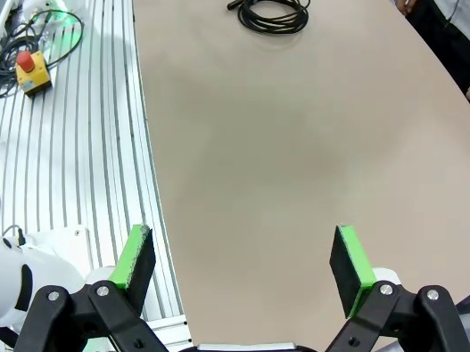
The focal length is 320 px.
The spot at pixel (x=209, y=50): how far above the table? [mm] About 0 mm
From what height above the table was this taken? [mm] About 389 mm
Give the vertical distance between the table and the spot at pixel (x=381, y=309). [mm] About 295 mm
